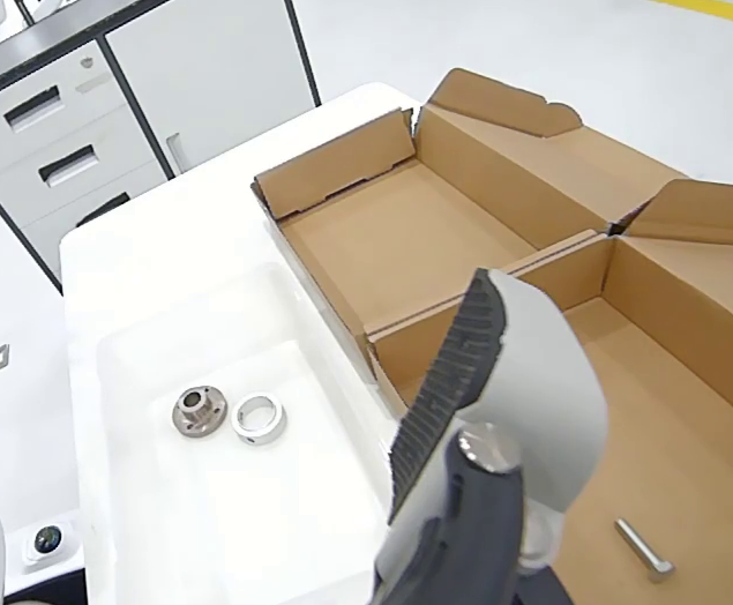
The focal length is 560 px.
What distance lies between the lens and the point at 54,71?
916 millimetres

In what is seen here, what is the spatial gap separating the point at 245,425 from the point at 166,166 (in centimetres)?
79.8

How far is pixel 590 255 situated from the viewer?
51.8 cm

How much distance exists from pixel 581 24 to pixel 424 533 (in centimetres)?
261.7

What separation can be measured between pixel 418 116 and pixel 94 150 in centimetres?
68.9

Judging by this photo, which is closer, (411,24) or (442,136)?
(442,136)

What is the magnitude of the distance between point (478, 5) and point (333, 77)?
2.433 ft

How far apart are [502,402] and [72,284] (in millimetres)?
815

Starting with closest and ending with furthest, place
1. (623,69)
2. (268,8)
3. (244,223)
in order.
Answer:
(244,223) → (268,8) → (623,69)

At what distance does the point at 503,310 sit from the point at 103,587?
1.521 feet

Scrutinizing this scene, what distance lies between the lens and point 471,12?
8.671 feet

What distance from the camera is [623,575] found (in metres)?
0.39

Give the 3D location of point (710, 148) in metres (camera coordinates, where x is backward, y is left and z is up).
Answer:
(-1.709, -0.884, 0.404)

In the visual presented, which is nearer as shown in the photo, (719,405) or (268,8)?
(719,405)

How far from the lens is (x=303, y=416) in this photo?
51.1 centimetres

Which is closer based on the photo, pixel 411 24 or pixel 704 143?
pixel 704 143

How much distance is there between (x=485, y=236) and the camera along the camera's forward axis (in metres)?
0.63

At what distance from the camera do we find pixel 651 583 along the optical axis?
1.270ft

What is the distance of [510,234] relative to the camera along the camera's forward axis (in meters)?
0.63

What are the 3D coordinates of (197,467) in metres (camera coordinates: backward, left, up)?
(-0.491, 0.155, -0.153)

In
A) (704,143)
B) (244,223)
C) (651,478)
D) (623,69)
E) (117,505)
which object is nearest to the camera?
(651,478)

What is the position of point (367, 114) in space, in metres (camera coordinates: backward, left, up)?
(-0.878, 0.004, 0.285)

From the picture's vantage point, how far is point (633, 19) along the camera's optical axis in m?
2.27
